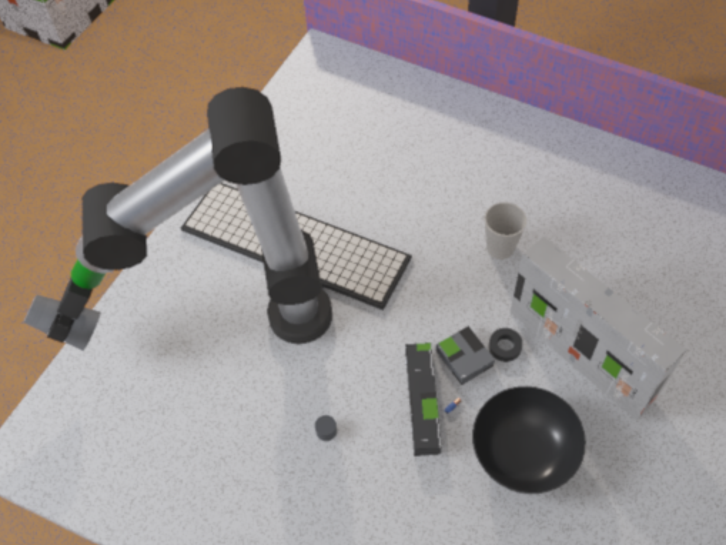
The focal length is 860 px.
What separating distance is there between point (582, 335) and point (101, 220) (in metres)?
0.782

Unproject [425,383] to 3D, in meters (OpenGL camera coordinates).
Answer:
(0.109, -0.191, -1.486)

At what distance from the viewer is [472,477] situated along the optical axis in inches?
56.24

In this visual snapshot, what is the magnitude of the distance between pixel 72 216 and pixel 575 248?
176.1cm

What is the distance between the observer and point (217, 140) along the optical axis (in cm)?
114.2

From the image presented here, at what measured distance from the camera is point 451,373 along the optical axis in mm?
1534

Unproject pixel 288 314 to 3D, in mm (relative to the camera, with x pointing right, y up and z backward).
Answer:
(-129, -74, -1537)

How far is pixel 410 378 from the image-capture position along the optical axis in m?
1.492

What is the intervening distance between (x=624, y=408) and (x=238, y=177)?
2.564 feet

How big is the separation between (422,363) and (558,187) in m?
0.510

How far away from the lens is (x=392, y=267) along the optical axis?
5.379 ft

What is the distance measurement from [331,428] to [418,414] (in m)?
0.148

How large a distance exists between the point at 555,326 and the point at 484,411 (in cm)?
20.1

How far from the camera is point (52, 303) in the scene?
4.760 feet

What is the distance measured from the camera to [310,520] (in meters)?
1.403

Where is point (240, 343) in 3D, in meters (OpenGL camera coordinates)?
(-0.220, -0.128, -1.584)

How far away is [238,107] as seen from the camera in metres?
1.153

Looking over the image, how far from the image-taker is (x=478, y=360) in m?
1.515
